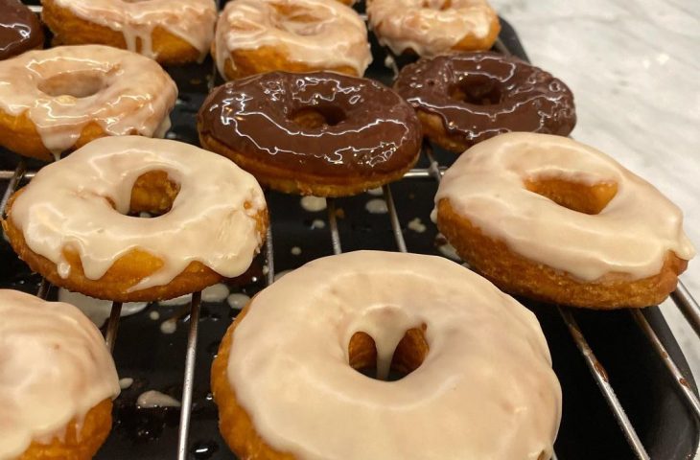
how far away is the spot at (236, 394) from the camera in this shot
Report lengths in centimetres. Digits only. 29.2
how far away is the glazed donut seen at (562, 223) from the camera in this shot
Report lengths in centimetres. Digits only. 34.3
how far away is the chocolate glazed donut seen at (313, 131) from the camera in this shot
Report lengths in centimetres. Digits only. 38.2
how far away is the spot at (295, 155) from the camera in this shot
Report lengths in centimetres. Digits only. 37.4
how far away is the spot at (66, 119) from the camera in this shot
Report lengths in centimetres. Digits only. 37.9
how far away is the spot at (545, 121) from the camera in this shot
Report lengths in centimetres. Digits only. 41.4
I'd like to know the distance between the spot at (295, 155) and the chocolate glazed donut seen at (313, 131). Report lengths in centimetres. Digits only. 1.4
